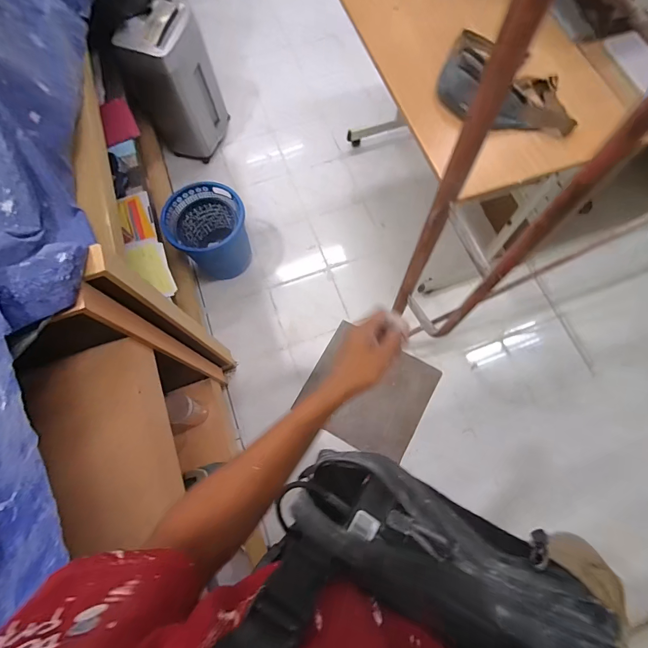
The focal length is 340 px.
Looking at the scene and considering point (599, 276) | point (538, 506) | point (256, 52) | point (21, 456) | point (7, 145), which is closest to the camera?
point (21, 456)

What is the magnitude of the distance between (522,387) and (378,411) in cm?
59.5

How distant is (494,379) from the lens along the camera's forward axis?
1.380 m

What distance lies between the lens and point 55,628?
0.213m

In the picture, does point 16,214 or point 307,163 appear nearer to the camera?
point 16,214

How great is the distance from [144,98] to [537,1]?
5.865ft

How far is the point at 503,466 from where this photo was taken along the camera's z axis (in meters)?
1.285

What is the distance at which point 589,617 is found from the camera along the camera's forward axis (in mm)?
203

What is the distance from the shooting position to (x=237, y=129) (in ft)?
6.386

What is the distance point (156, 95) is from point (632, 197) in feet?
7.801

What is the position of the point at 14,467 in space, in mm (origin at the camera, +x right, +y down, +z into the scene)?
(-375, 175, 430)

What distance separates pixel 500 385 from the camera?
1368 millimetres

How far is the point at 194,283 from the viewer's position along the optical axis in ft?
5.138

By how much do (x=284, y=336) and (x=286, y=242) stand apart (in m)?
0.480

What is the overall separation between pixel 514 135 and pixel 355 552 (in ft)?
3.498

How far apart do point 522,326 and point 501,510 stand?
2.487 ft

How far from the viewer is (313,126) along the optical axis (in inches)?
78.15

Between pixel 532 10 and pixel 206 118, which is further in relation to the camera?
pixel 206 118

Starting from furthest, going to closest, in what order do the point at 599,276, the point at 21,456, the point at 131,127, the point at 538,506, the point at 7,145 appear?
the point at 599,276, the point at 131,127, the point at 538,506, the point at 7,145, the point at 21,456

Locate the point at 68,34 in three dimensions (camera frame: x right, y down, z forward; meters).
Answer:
(-0.714, -0.813, 1.026)

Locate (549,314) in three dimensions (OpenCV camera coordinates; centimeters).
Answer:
(104.1, -4.1, 151.8)

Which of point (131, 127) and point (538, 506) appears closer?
point (538, 506)

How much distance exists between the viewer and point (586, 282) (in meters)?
1.638
